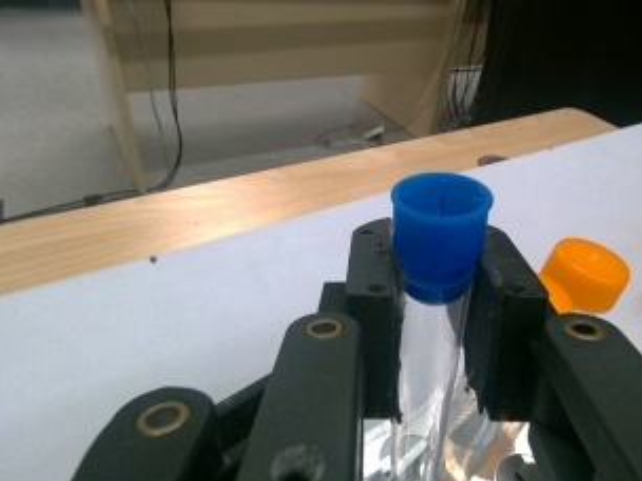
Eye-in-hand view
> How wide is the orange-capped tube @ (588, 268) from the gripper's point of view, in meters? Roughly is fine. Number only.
0.02
